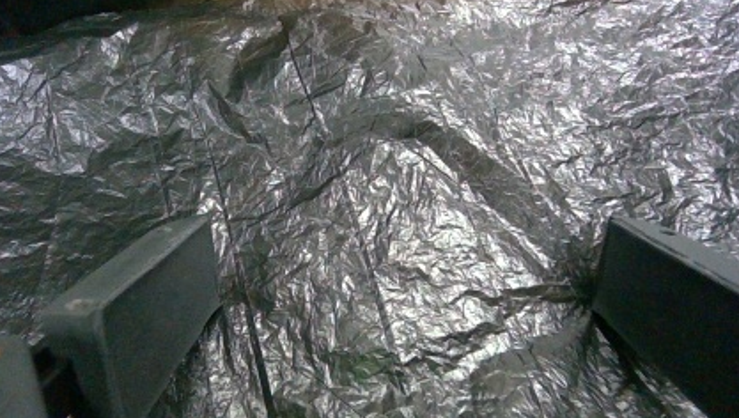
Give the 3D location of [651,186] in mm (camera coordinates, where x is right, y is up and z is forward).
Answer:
(88, 7, 120)

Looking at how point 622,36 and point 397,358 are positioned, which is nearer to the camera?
point 397,358

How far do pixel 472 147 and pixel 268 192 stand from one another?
6.7cm

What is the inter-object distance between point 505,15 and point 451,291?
0.394 ft

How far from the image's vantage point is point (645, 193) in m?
0.119

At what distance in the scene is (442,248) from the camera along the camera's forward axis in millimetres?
111

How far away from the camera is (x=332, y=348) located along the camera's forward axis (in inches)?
3.85

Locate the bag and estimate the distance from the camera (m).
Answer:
(394, 128), 0.131 m

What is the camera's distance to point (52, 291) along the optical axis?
10.1cm

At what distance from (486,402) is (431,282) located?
32 mm

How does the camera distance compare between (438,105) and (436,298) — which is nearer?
(436,298)

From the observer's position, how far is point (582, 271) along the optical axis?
101 millimetres

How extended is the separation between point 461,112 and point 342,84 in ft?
0.145

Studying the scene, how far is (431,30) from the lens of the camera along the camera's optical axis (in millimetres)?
154

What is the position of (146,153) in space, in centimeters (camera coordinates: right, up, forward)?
(-7.4, 1.9, 12.7)

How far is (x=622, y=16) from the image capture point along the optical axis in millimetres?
155

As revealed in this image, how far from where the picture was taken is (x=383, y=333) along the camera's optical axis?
0.099 meters
